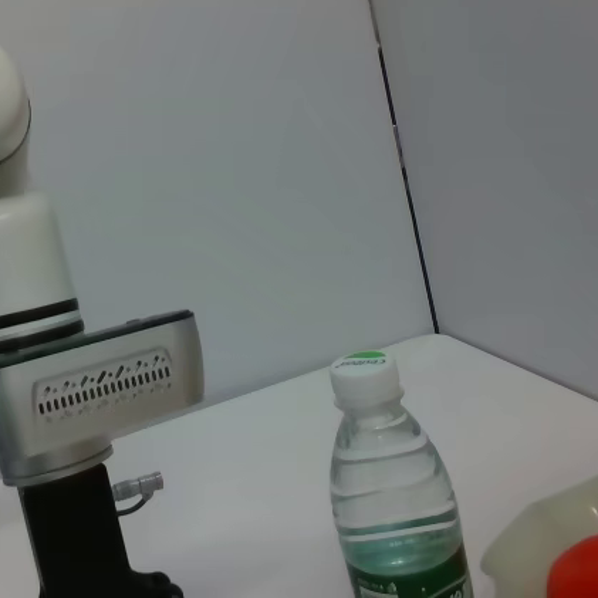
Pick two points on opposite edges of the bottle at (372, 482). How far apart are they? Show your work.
Physical size ~ 5.7 cm
Edges: (330, 490), (444, 469)
Size in pixels = sqrt((444 - 330)**2 + (490 - 469)**2) = 116 px
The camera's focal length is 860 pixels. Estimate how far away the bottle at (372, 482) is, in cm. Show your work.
Depth = focal length * physical size / size in pixels = 860 * 5.7 / 116 = 42.3 cm
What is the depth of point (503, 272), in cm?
77.2
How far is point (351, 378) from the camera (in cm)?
40.6
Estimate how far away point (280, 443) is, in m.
0.76
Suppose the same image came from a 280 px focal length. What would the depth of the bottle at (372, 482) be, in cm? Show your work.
Depth = focal length * physical size / size in pixels = 280 * 5.7 / 116 = 13.8 cm
